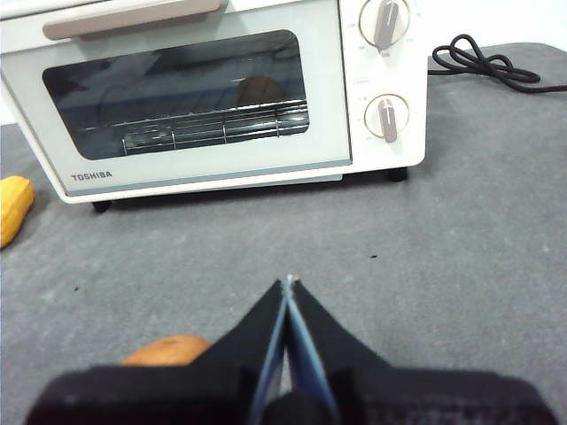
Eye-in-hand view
**Forward distance along the gripper's pointing direction, fingertips to the handle at (87, 27)?**
198 mm.

**Which side would I find the handle at (87, 27) on relative to my fingers, left or right?**
Left.

**you need to point at the handle at (87, 27) - up or down in your camera picture?**
Up.

